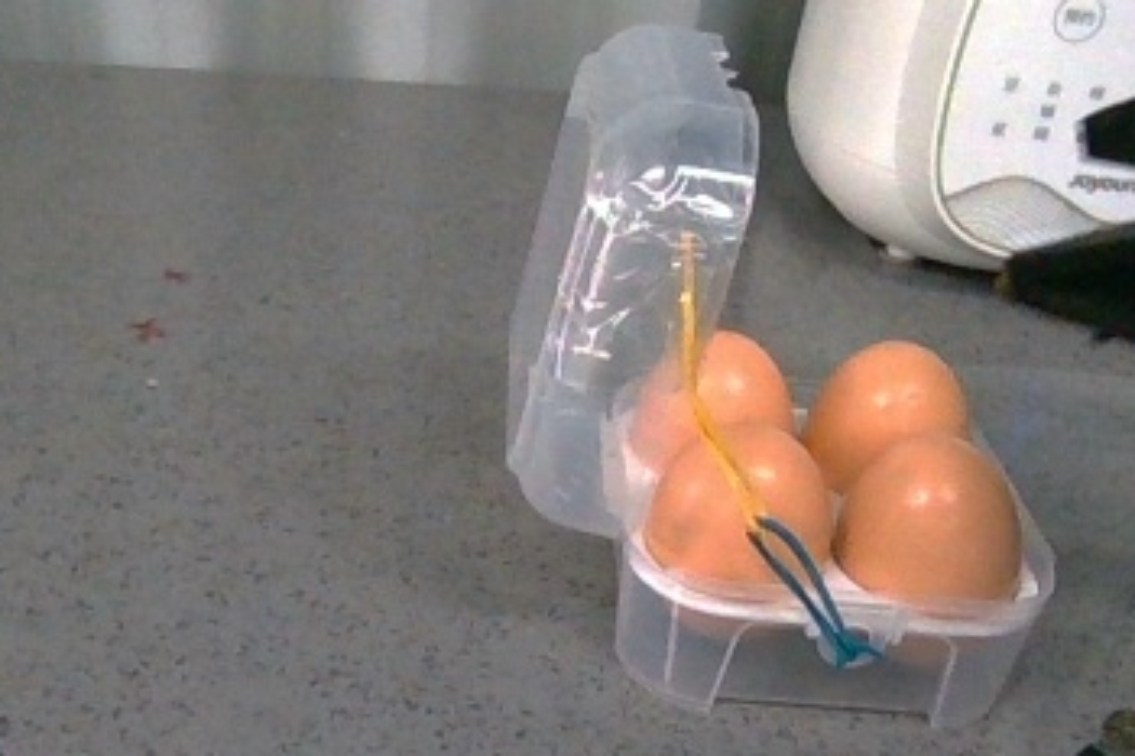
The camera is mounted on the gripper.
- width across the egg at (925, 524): 4.0 cm
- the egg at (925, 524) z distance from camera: 29.1 cm
